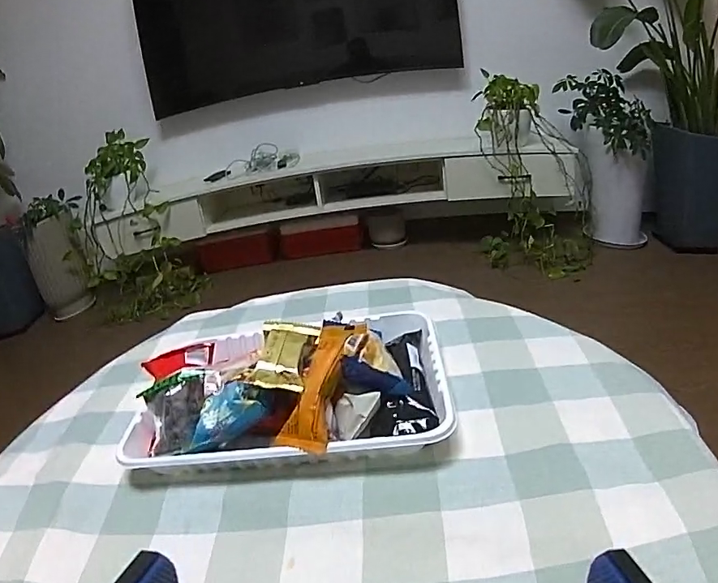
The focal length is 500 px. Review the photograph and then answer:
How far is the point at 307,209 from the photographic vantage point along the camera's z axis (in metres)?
1.990

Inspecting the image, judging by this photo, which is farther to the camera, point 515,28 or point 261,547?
point 515,28

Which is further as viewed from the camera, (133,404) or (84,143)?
(84,143)

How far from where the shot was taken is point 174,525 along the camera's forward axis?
0.316 m

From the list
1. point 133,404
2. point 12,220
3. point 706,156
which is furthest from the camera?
point 12,220

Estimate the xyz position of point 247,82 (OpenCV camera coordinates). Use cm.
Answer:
(-46.7, -90.7, 194.1)

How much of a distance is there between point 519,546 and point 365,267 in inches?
66.81

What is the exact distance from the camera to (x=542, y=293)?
157.4 centimetres

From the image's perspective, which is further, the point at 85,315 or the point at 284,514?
the point at 85,315

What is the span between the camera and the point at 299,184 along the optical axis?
2113 mm

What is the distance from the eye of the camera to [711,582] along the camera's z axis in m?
0.195

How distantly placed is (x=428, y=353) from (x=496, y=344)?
84 mm

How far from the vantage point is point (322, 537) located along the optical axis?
0.289 meters

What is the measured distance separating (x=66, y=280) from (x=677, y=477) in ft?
7.581

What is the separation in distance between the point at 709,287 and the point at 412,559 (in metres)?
1.783

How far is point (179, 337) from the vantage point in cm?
58.4

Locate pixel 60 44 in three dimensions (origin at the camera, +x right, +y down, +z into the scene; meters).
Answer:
(-1.349, -1.239, 1.790)

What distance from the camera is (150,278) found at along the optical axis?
2.064 metres

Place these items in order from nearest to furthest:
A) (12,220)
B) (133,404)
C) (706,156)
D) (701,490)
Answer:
(701,490) < (133,404) < (706,156) < (12,220)

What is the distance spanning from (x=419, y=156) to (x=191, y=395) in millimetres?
1619

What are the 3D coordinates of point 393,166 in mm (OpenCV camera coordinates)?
(139, -529, 2037)

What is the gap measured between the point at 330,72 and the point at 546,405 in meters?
1.867

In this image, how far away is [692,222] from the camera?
5.599 ft
